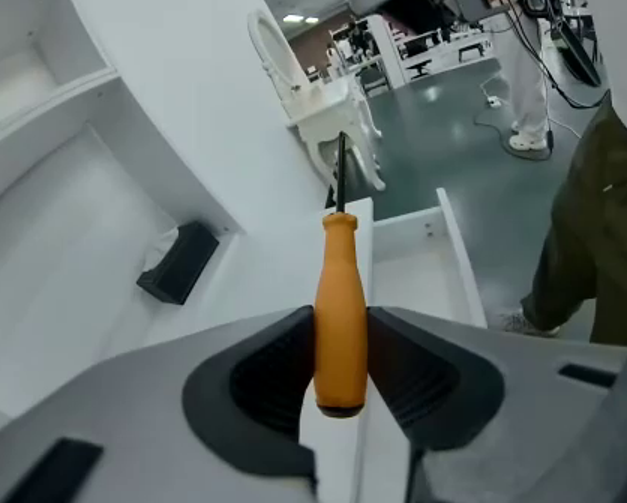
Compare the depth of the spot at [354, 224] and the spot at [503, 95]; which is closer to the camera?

spot at [354, 224]

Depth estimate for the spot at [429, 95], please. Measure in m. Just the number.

2.37

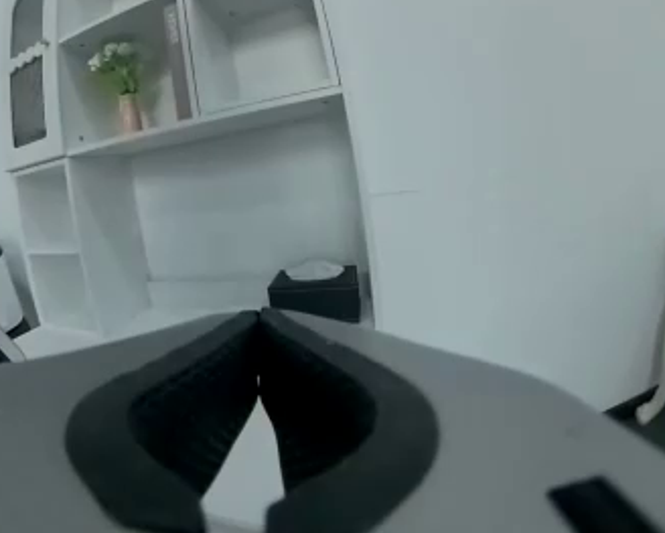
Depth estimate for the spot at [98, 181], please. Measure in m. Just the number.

0.65

